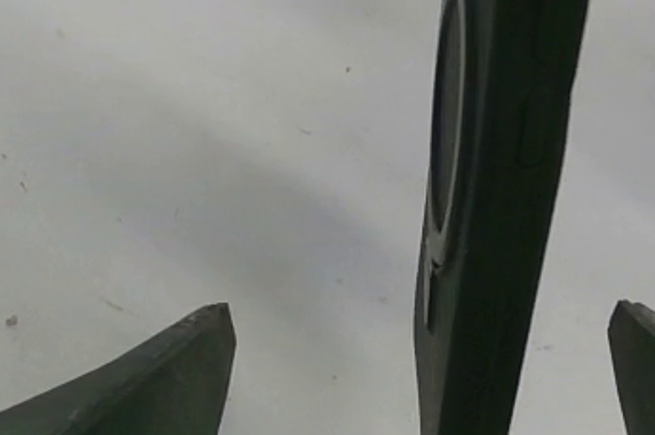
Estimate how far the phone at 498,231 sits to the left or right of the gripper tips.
0.5 inches to the right.
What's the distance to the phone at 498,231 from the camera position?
4.2 inches.
